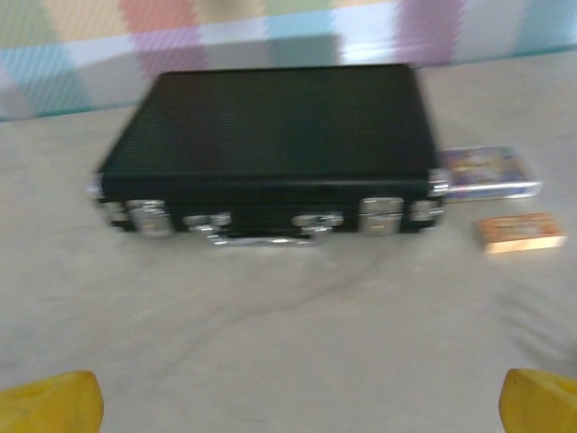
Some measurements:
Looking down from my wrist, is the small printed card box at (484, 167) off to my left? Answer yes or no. no
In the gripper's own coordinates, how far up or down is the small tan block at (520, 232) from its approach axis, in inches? down by 2.5 inches
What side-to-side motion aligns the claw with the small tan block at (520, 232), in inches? right by 7.4 inches
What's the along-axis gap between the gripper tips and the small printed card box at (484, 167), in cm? about 30.4 centimetres
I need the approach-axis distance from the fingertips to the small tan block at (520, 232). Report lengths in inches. about 9.1 inches
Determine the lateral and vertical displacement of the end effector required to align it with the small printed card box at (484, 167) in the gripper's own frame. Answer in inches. right by 7.1 inches; down by 1.1 inches
